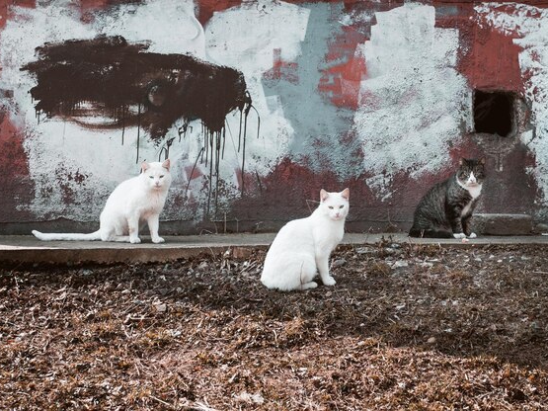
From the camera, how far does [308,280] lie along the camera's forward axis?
5760 millimetres

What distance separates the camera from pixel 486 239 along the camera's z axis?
7.70 meters

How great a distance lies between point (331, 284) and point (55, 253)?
2.24 meters

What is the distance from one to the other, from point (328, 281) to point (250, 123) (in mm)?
2875

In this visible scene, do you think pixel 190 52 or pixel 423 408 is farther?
pixel 190 52

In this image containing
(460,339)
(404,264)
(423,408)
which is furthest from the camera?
(404,264)

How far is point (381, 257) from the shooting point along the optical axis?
22.2ft

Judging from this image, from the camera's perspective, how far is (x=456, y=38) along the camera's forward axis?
846cm

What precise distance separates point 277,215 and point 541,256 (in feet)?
8.94

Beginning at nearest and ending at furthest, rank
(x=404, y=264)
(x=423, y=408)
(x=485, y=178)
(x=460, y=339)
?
(x=423, y=408), (x=460, y=339), (x=404, y=264), (x=485, y=178)

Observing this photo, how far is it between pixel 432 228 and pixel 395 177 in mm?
803

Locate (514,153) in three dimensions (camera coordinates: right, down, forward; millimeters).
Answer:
(2558, -550, 8516)

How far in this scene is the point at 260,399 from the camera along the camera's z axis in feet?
13.9

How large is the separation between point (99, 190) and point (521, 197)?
4.43m

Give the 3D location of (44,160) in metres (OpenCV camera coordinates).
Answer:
(-2.32, -0.46, 8.17)

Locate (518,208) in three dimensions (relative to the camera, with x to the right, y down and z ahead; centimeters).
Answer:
(260, 4, 853)

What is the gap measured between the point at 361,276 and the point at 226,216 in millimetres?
2452

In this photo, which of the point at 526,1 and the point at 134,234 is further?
the point at 526,1

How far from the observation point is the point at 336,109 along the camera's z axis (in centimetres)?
838

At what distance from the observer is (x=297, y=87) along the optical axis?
836 cm

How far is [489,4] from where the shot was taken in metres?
8.46

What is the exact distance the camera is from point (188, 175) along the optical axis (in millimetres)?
8298
